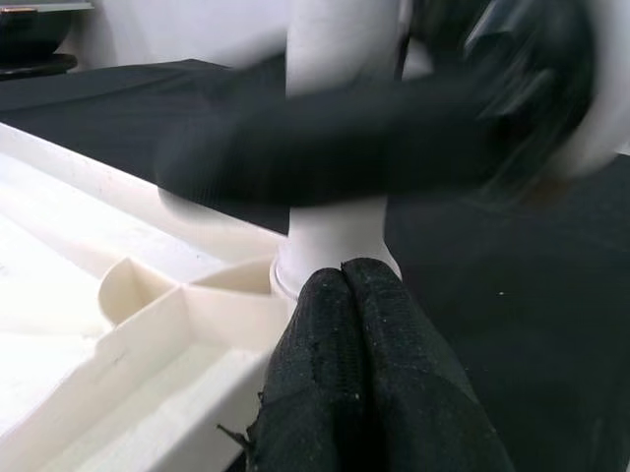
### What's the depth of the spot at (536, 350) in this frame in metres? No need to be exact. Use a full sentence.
The spot at (536, 350) sits 0.19 m from the camera.

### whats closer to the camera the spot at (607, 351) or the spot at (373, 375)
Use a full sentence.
Comparing the spot at (607, 351) with the spot at (373, 375), the nearer to the camera is the spot at (373, 375).

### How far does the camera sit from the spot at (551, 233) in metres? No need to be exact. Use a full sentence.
Along the camera's viewing axis, the spot at (551, 233) is 0.29 m out.

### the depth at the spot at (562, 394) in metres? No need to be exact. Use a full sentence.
Along the camera's viewing axis, the spot at (562, 394) is 0.17 m out.

